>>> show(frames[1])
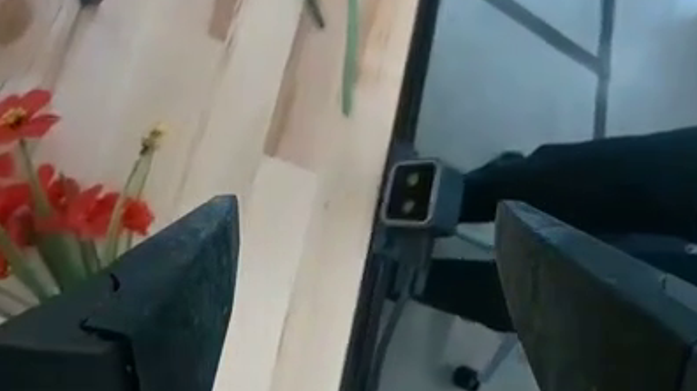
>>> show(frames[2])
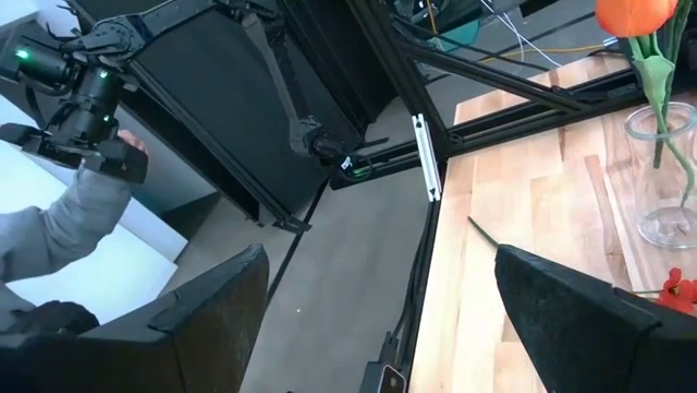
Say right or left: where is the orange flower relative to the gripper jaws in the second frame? right
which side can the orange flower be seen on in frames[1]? left
